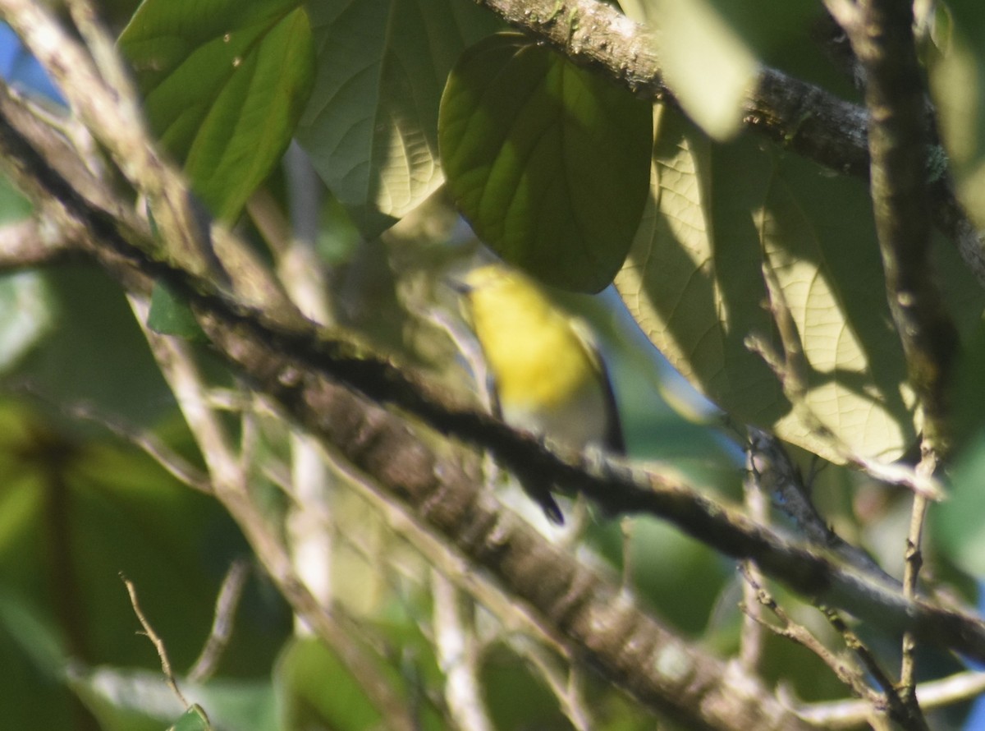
Tell me how far it is between the bare branch seen at [153, 641] and the thin twig seen at [913, 573]. [cm]

31.3cm

what is distance of the spot at [546, 233] to the camera
[cm]

57.5cm

Who's closer to the camera, the spot at [465, 496] or the thin twig seen at [913, 573]?

the thin twig seen at [913, 573]

From the viewpoint of this shot, is the spot at [111, 469] under 200cm away? Answer yes or no.

yes

Tell me the distance between the camera and the green leaf seen at [546, 159]. [cm]

57.1cm

If I'm looking through this camera, how far away is the bare branch seen at [153, 641] in cm?

70.9cm

